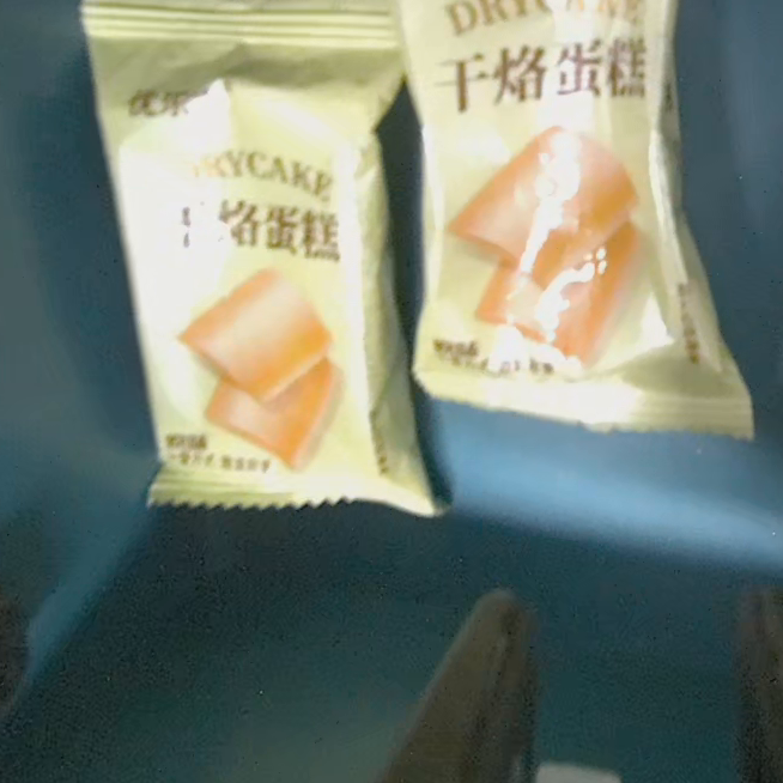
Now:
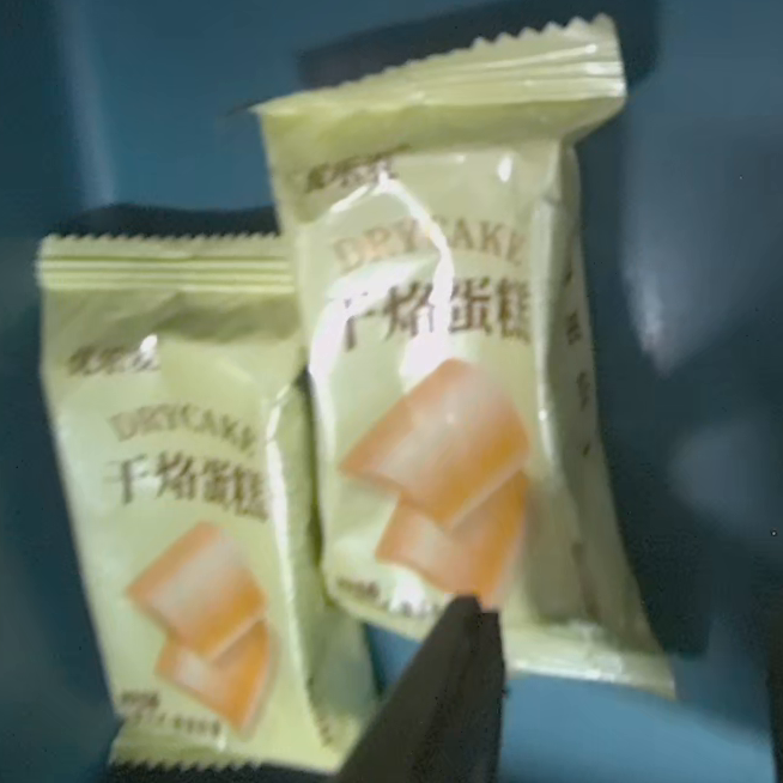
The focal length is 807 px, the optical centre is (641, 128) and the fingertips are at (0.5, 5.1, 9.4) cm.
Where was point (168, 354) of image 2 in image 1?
[236, 100]
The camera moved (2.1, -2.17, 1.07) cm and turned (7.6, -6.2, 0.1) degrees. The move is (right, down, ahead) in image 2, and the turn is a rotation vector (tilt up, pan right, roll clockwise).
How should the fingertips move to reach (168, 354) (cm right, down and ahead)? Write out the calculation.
Same point in image 1: (236, 100)
Lens distortion: small, but non-square pixels can throw off triangulation
Depth by eye ~ 12.8 cm
Right of the camera ~ -7.5 cm
Down from the camera ~ 3.3 cm
From the fingertips = (right, down, depth) - fingertips = (-7.5, 3.3, 12.8) - (0.5, 5.1, 9.4) = (-8.0, -1.8, 3.4) cm
Would closing now pinch that exact spot? no
